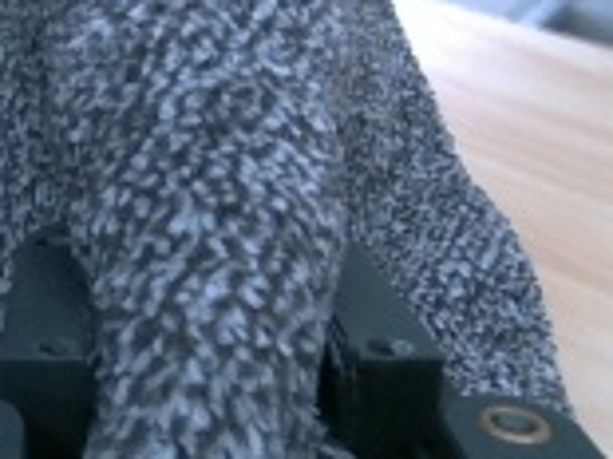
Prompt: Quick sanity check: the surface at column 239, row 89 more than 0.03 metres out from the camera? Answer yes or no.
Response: Yes

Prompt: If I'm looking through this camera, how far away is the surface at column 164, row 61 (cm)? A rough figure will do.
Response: Approximately 8 centimetres

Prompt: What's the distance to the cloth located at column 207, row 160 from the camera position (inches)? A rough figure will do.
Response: Approximately 3 inches

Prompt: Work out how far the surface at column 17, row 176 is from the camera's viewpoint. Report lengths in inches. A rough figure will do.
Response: Approximately 4 inches

